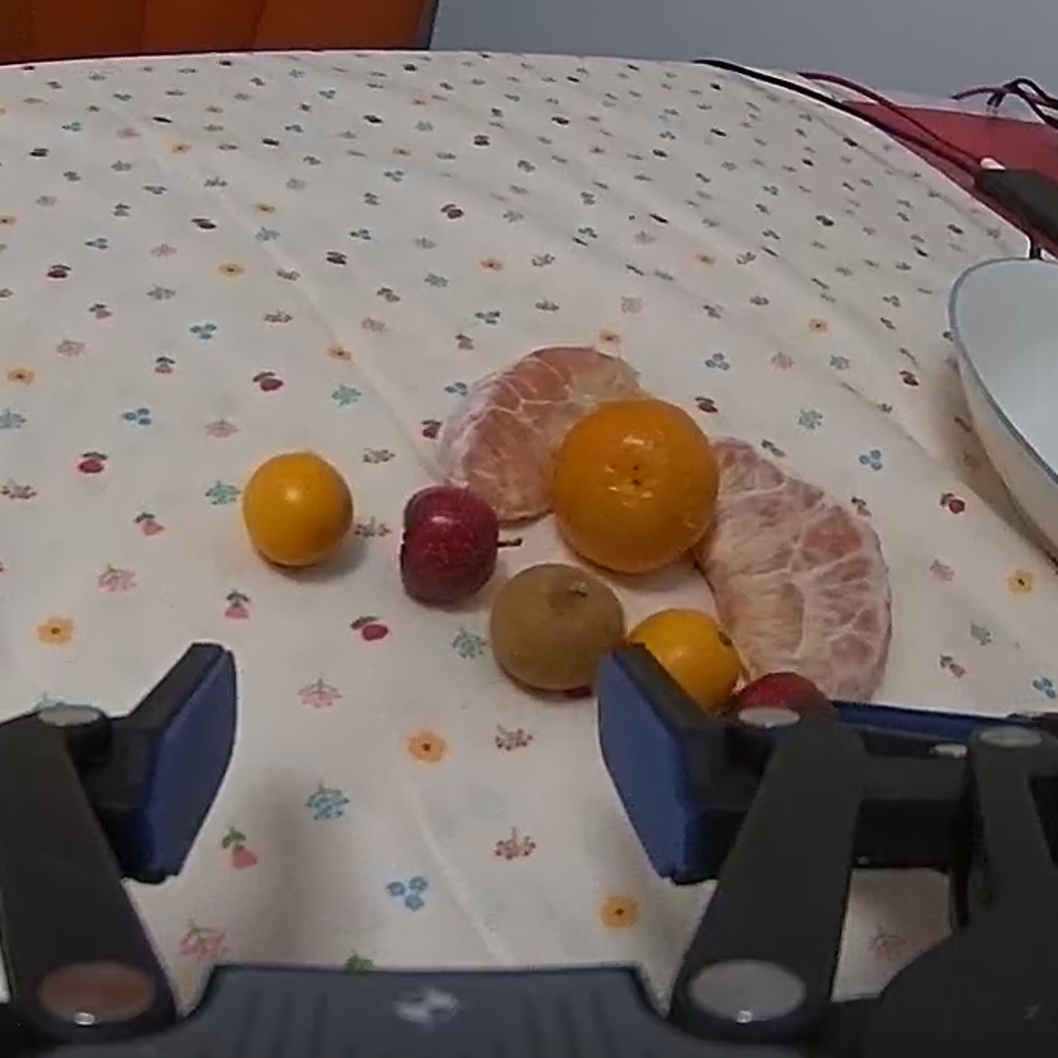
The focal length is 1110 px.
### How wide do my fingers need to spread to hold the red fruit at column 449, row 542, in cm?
approximately 2.1cm

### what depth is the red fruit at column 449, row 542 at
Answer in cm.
approximately 23.1cm

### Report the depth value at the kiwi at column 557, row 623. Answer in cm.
approximately 21.5cm

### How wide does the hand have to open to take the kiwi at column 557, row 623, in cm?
approximately 2.7cm

